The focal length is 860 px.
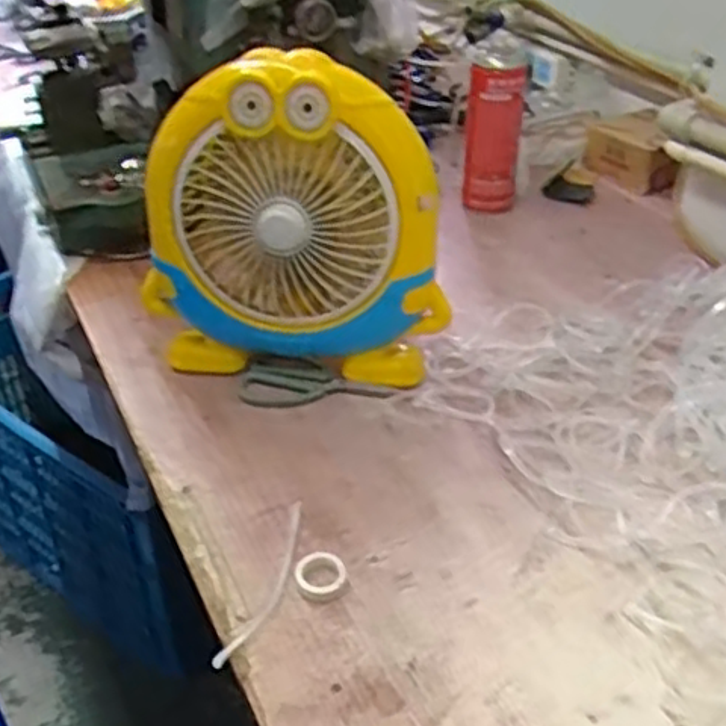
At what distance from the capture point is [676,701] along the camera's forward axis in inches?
20.34

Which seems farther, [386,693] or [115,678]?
[115,678]

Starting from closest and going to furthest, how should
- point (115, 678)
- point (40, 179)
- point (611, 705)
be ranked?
point (611, 705)
point (40, 179)
point (115, 678)

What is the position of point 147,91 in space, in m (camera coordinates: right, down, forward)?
(-0.272, -0.343, 1.081)

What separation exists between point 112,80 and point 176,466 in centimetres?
63.0

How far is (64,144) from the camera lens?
3.524 ft

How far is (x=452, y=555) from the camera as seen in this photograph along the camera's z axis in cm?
61.8

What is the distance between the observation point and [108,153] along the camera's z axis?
1051 millimetres

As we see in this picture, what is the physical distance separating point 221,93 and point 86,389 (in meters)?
0.437

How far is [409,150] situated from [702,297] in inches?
11.48

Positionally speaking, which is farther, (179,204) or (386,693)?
(179,204)

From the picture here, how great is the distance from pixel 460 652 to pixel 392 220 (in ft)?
1.096

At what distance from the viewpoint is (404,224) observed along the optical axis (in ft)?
2.270

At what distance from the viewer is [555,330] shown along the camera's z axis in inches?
30.37

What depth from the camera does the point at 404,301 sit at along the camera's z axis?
724 millimetres

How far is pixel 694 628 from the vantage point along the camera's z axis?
0.555 metres

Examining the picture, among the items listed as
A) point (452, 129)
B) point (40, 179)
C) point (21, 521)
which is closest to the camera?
point (40, 179)

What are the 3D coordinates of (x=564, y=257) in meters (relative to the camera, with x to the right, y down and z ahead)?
(0.240, -0.125, 1.018)

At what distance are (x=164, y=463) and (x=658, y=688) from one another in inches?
15.64

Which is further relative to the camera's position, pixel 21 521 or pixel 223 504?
pixel 21 521

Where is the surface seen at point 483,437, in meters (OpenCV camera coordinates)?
(0.099, 0.061, 0.706)

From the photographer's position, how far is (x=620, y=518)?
626mm

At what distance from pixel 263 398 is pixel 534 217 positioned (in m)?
0.481
